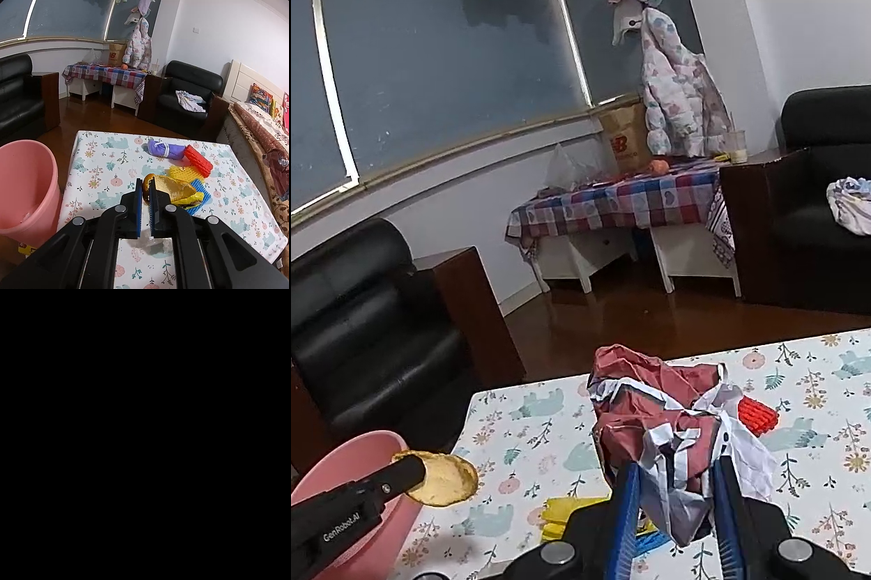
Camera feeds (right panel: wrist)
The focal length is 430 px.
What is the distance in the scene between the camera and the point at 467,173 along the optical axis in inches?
85.35

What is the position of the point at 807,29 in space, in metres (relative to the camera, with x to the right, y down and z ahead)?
(0.915, -1.248, 1.505)

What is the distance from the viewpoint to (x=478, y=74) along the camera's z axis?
84.19 inches

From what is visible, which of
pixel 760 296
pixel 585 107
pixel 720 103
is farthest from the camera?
pixel 585 107

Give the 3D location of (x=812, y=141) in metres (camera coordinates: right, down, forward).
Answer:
(0.927, -0.673, 1.552)

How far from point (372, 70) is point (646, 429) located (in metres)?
2.261

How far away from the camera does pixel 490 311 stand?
1.471 meters

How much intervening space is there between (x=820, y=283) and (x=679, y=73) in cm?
113.8

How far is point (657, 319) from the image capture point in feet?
5.605

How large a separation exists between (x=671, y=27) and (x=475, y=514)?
196.7 cm

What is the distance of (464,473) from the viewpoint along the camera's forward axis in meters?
0.245

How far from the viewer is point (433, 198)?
2.052 m

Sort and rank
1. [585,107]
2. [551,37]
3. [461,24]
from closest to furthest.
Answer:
[461,24] → [551,37] → [585,107]

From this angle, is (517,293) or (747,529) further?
(517,293)

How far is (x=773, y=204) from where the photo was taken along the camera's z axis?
1.317 metres

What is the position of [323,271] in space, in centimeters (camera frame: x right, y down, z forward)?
(-107.8, -12.5, 155.5)

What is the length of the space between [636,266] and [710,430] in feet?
7.532

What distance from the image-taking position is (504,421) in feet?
1.557

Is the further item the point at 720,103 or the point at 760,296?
the point at 720,103

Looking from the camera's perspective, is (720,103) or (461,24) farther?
(461,24)

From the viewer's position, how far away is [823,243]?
1.187 meters

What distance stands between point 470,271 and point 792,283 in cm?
110.1

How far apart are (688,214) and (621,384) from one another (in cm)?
155.0
